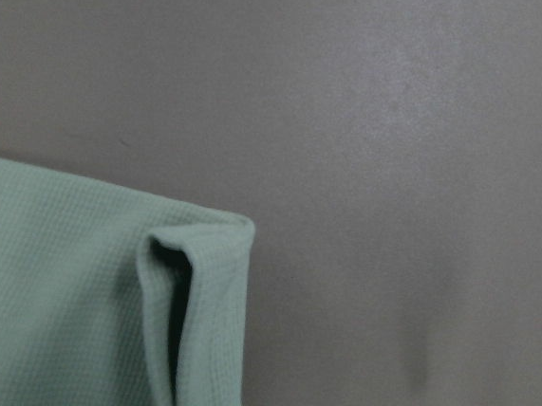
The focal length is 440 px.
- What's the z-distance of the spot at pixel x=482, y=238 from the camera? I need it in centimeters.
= 17.6
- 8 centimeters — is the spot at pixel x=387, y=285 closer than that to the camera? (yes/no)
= No.
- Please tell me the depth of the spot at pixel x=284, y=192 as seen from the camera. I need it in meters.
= 0.169
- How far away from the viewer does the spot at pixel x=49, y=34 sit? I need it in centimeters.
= 16.4
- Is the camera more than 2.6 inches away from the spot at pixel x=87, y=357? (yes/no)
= Yes.
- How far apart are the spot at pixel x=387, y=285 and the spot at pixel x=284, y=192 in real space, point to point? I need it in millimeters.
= 54
